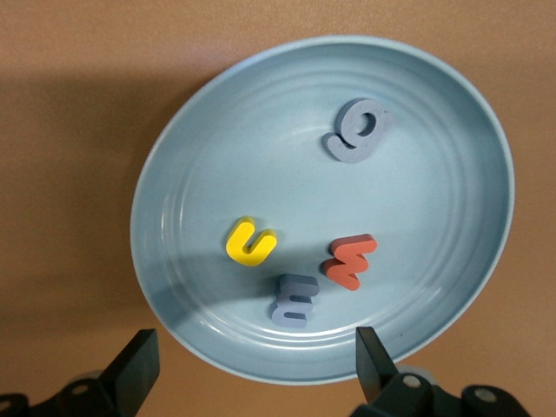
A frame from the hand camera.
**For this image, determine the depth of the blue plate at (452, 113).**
0.16 m

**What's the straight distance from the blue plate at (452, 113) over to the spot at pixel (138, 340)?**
0.18 m

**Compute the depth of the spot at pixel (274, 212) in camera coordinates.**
0.18 m

